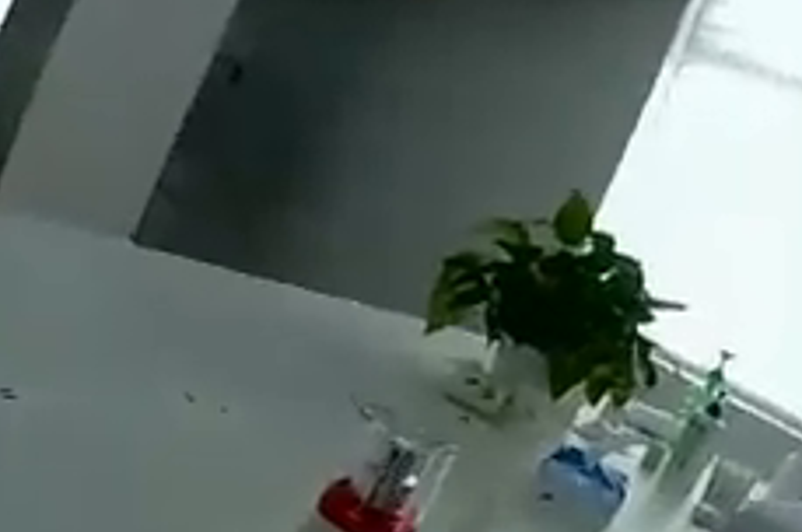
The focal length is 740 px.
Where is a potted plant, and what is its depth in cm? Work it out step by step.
Position in the image: (562, 302)
Opposite edges: (486, 249), (610, 401)
Apparent size = sqrt((610 - 486)^2 + (401 - 249)^2) = 196 px
Actual size ≈ 31.9 cm
Distance = focal length * actual size / apparent size = 740 * 31.9 / 196 = 120.4 cm
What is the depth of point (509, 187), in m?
2.74
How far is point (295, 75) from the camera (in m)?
3.36
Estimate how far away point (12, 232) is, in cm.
90.9
